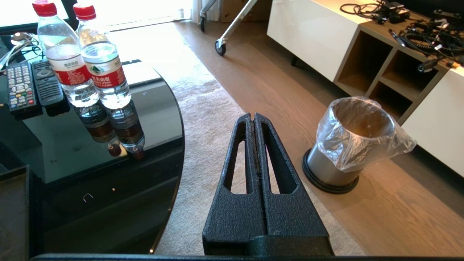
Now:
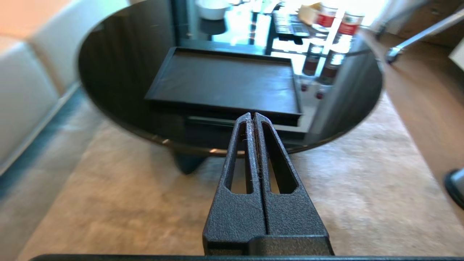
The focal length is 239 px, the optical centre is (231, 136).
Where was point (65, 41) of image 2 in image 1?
out of view
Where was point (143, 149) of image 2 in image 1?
hidden
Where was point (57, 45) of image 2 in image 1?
out of view
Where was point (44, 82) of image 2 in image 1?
out of view
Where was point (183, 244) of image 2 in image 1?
out of view
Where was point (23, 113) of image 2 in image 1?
out of view
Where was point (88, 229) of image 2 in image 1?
out of view
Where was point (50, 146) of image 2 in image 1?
out of view
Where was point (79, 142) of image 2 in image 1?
hidden
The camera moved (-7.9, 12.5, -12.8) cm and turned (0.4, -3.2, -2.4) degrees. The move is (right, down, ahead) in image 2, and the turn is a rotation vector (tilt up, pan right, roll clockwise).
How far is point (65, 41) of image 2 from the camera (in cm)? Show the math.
Same point in image 1: out of view, so can't triangulate
Estimated depth ~ 97.6 cm
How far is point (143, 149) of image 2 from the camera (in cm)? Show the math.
Same point in image 1: hidden, so can't triangulate
Estimated depth ~ 101.5 cm
